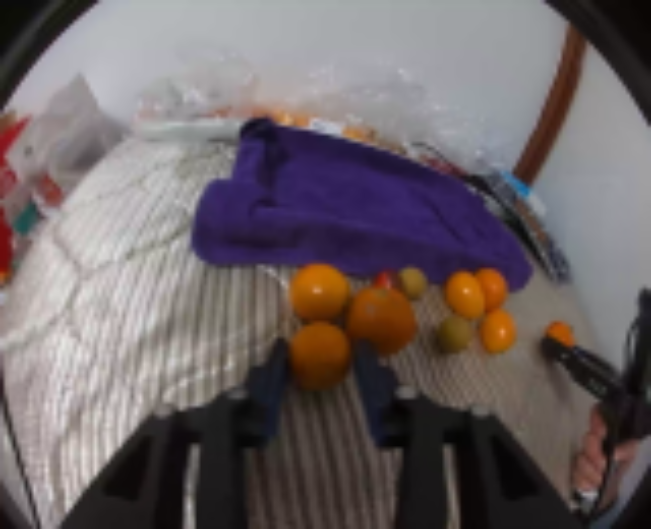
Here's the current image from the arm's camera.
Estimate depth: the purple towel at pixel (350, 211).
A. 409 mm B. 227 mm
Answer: B. 227 mm
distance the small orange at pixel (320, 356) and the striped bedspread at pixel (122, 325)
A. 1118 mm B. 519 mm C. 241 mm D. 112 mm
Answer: D. 112 mm
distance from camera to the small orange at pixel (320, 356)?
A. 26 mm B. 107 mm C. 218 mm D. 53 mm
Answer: B. 107 mm
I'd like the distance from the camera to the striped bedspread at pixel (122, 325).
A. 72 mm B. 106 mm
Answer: B. 106 mm
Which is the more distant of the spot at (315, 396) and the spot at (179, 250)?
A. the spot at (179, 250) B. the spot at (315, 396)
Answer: A. the spot at (179, 250)
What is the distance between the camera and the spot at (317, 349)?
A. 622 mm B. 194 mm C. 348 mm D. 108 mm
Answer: D. 108 mm
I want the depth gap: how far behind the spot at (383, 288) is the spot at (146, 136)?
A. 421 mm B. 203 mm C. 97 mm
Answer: C. 97 mm
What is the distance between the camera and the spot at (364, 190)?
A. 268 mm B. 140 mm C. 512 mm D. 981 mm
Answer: A. 268 mm
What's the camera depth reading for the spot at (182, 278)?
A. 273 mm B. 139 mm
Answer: B. 139 mm
